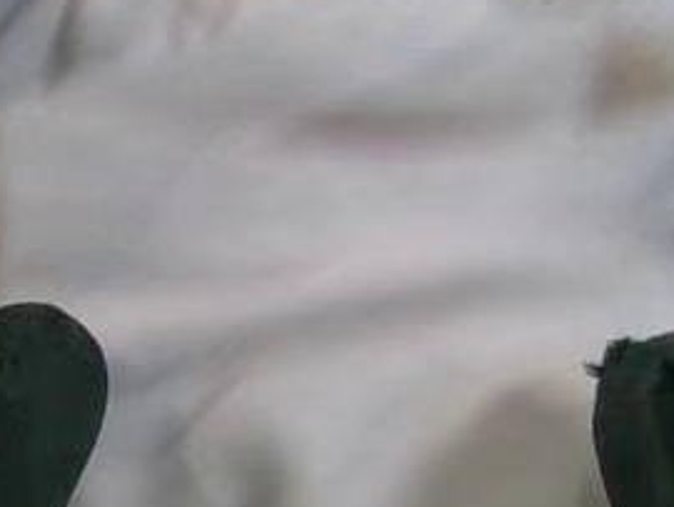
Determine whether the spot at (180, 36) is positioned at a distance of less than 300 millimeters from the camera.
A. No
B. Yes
B
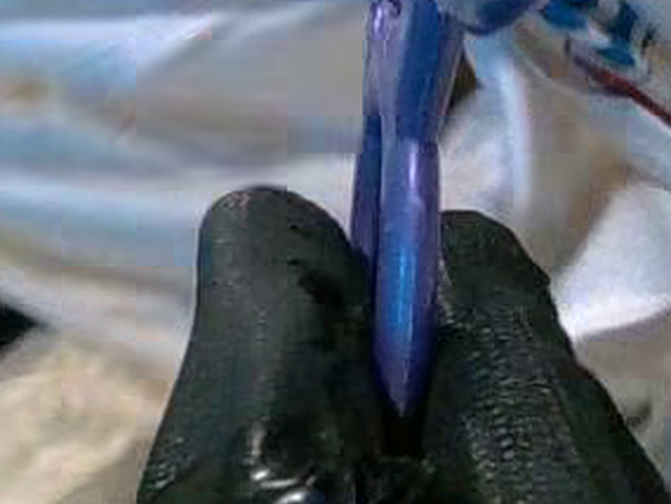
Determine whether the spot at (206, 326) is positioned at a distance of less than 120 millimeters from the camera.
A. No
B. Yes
B
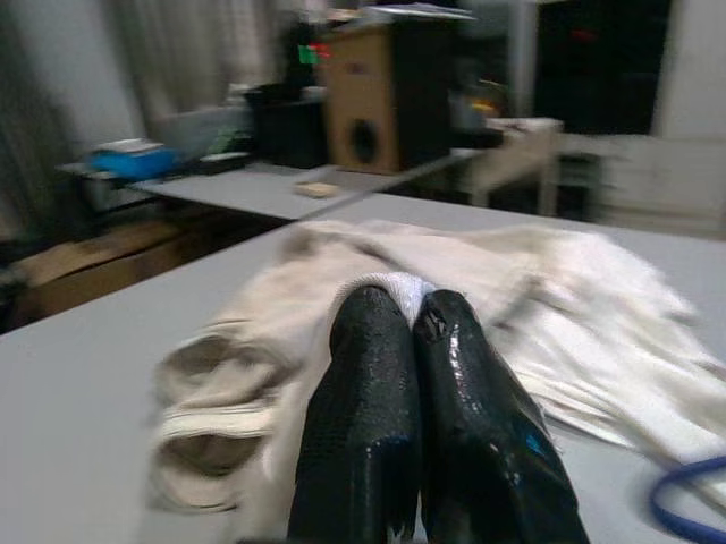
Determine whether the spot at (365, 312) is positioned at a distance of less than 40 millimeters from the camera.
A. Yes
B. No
B
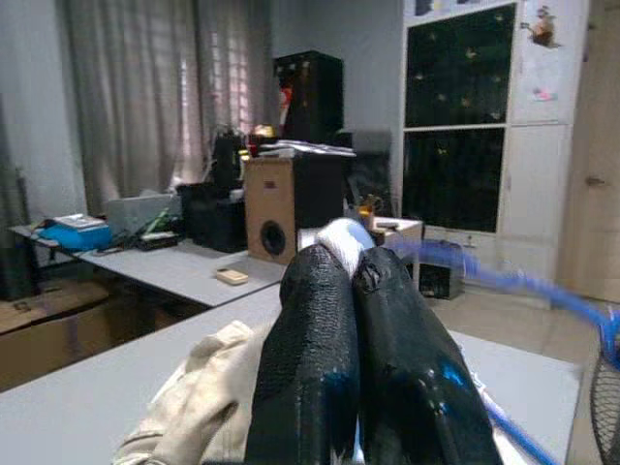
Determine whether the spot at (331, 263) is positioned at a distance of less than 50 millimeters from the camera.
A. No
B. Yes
A
